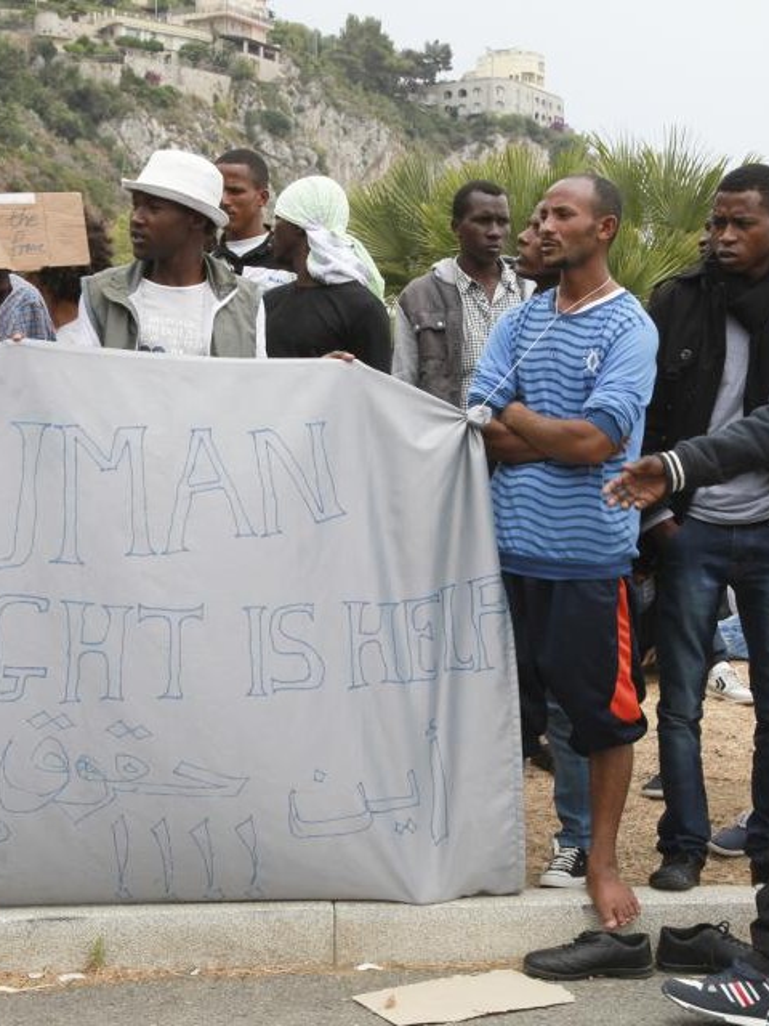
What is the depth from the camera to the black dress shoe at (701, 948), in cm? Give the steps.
Edge pixels: (655, 950), (748, 948)
True size across the line of sight ≈ 25.3 cm
Size in pixels = sqrt((748 - 655)^2 + (950 - 948)^2) = 93 px
Focal length ≈ 1620 px
Depth = focal length * true size / size in pixels = 1620 * 25.3 / 93 = 440.7 cm
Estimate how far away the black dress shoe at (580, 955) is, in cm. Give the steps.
Edge pixels: (523, 957), (654, 953)
True size across the line of sight ≈ 35.2 cm
Size in pixels = sqrt((654 - 523)^2 + (957 - 953)^2) = 131 px
Depth = focal length * true size / size in pixels = 1620 * 35.2 / 131 = 435.3 cm
